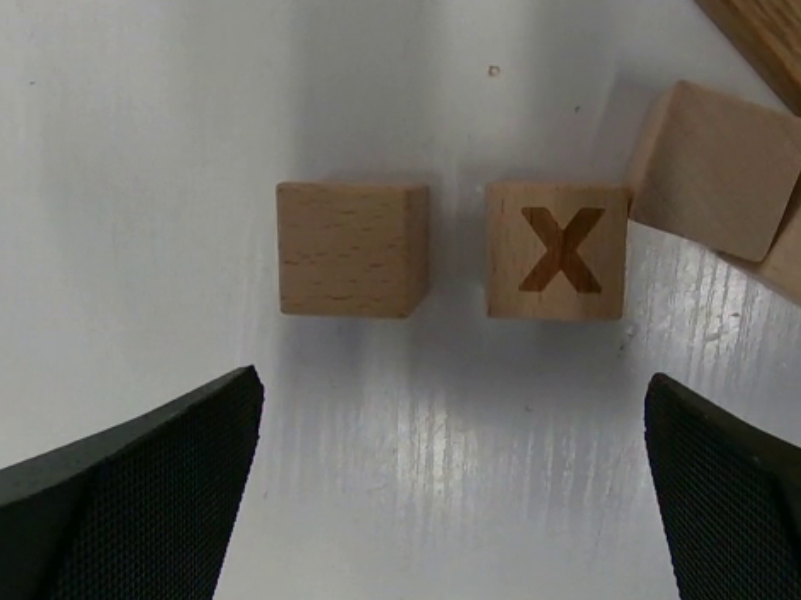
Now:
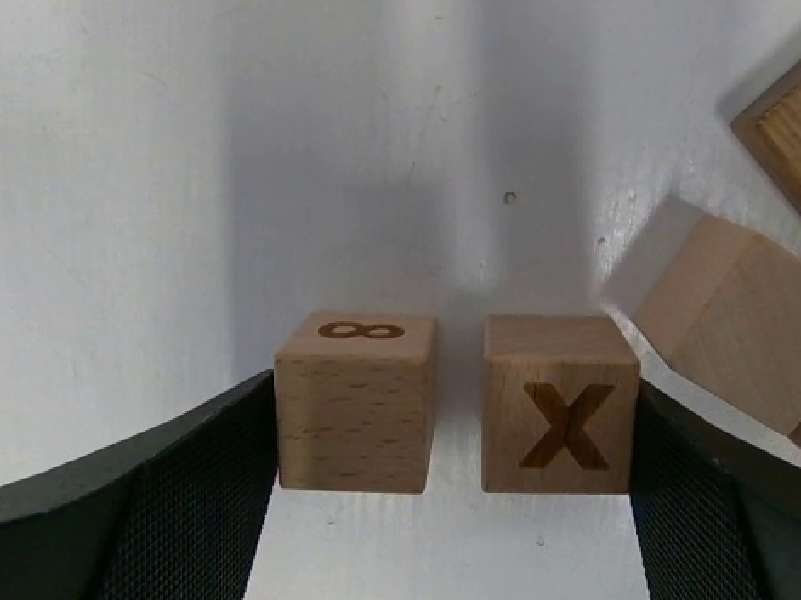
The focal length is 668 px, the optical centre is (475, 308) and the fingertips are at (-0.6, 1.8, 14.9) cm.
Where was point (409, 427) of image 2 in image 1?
[393, 251]
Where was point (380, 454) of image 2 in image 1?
[367, 278]
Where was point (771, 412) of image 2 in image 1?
[738, 242]
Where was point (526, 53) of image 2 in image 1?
out of view
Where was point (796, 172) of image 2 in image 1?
[750, 25]
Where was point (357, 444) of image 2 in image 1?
[348, 269]
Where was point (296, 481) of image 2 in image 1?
[295, 306]
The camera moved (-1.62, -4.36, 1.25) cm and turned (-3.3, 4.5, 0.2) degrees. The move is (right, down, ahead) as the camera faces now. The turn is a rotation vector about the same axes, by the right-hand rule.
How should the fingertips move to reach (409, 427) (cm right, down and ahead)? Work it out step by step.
Same point in image 1: (393, 251)
Lens distortion: small
Corrected for the turn = (393, 251) rotated by (3.3, -4.5, -0.2) degrees = (338, 211)
Parallax in y = 211 - 427 = -216 px
Pixels from centre = 211 - 308 = -97 px
Depth = (focal length × move down - pixels from centre × move ahead) / parallax = (668 × (-4.36) - (-97) × 1.25) / (-216) = (-2912.48 - (-121.25)) / (-216) = -2791.23 / (-216) = 12.9 cm
Right of the camera = (x - centre x) × depth / focal length = (409 - 475) × 12.9 / 668 = -1.3 cm
Down from the camera = (y - centre y) × depth / focal length = (427 - 308) × 12.9 / 668 = 2.3 cm
From the fingertips = (right, down, depth) - fingertips = (-1.3, 2.3, 12.9) - (-0.6, 1.8, 14.9) = (-0.7, 0.5, -2.0) cm
Would the fingertips close on that exact spot? maybe
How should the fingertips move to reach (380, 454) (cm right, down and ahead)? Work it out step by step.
Same point in image 1: (367, 278)
Lens distortion: small
Corrected for the turn = (367, 278) rotated by (3.3, -4.5, -0.2) degrees = (312, 239)
Parallax in y = 239 - 454 = -215 px
Pixels from centre = 239 - 308 = -69 px
Depth = (focal length × move down - pixels from centre × move ahead) / parallax = (668 × (-4.36) - (-69) × 1.25) / (-215) = (-2912.48 - (-86.25)) / (-215) = -2826.23 / (-215) = 13.1 cm
Right of the camera = (x - centre x) × depth / focal length = (380 - 475) × 13.1 / 668 = -1.9 cm
Down from the camera = (y - centre y) × depth / focal length = (454 - 308) × 13.1 / 668 = 2.9 cm
From the fingertips = (right, down, depth) - fingertips = (-1.9, 2.9, 13.1) - (-0.6, 1.8, 14.9) = (-1.3, 1.1, -1.8) cm
Would the fingertips close on that exact spot? yes
